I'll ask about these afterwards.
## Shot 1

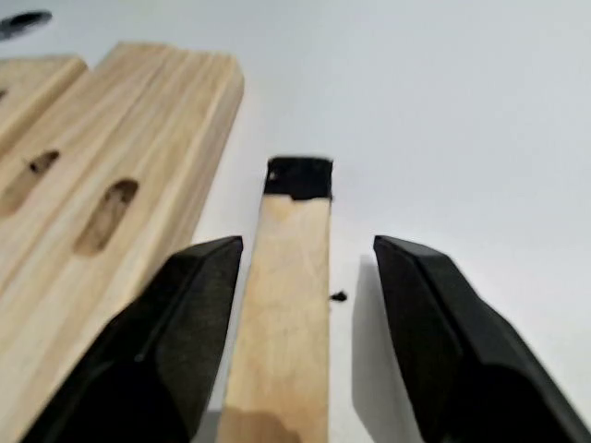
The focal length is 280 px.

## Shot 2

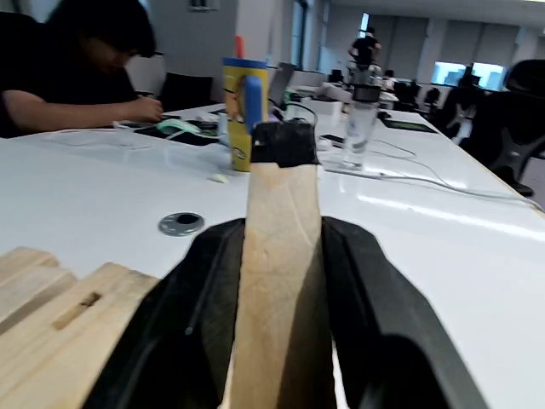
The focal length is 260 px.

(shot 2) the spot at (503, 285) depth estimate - 295mm
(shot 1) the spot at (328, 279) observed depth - 87mm
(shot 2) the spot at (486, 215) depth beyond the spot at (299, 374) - 396mm
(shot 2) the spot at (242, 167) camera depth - 557mm
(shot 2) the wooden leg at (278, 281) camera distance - 78mm
